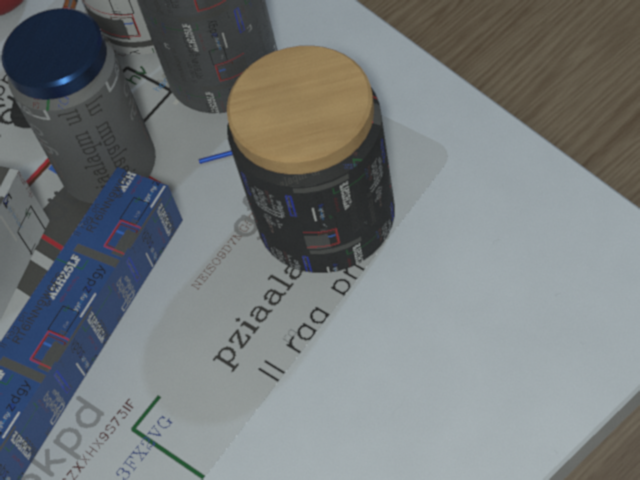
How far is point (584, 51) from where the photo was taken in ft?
6.263

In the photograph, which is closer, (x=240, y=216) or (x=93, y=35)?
(x=93, y=35)

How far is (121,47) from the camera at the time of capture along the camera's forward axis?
0.866 metres

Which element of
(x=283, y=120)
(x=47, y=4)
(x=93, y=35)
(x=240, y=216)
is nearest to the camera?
(x=283, y=120)

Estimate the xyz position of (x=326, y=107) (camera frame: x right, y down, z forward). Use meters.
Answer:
(0.004, -0.073, 0.674)

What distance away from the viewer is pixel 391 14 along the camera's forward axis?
2.001 m

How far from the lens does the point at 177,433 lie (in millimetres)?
718

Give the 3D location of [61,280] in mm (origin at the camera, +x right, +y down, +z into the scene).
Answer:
(-155, 24, 733)

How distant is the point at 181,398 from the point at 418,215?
0.617 ft

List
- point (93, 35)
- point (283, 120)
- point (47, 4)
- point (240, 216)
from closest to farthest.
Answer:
point (283, 120), point (93, 35), point (240, 216), point (47, 4)

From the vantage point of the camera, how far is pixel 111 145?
0.761 metres

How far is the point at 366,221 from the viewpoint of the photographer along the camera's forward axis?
0.724 m

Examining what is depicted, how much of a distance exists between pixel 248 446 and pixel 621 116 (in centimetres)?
126.9

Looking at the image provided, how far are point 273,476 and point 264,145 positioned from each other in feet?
0.621

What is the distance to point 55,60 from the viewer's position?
2.339 feet

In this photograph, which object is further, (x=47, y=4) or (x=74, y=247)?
(x=47, y=4)

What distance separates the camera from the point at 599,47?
1.909 meters

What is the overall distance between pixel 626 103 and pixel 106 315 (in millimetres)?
1278

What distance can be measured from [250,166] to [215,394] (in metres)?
0.143

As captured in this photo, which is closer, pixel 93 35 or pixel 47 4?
pixel 93 35

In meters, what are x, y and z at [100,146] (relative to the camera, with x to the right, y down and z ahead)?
(-0.136, -0.058, 0.756)

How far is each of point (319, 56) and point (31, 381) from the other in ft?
0.816

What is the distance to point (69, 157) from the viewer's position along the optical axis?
761mm
